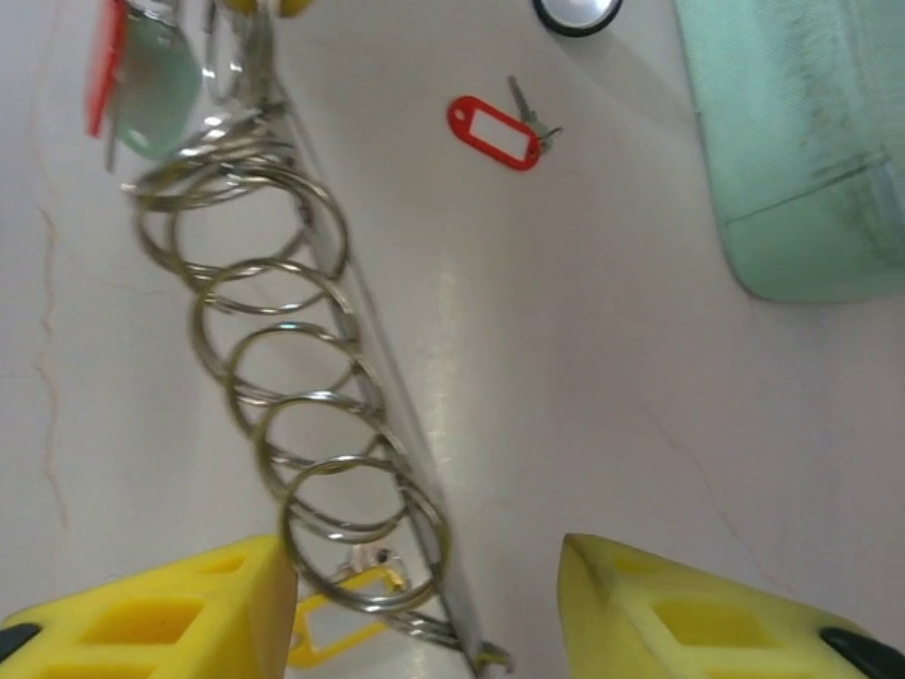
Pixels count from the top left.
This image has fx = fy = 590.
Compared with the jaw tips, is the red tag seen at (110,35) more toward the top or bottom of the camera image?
The red tag seen at (110,35) is nearer the top of the camera image than the jaw tips.

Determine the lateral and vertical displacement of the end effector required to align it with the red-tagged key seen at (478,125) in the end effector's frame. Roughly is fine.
To line the gripper up with the red-tagged key seen at (478,125) in its own frame, it should move 2 cm right and 4 cm up.

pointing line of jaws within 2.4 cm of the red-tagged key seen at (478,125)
No

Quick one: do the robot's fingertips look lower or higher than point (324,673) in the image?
The robot's fingertips are higher in the image.

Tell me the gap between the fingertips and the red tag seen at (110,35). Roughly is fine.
The Euclidean distance from the gripper fingertips to the red tag seen at (110,35) is 20 cm.

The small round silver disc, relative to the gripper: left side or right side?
The lateral correction needed for the small round silver disc is to the right.

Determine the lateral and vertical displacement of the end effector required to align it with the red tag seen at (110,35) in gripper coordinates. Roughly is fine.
To center the red tag seen at (110,35) on the tool axis, the gripper moves 11 cm left and 8 cm up.

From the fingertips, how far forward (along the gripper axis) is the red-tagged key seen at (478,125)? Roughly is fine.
Along where the gripper points, the separation between its tips and the red-tagged key seen at (478,125) is 21 cm.

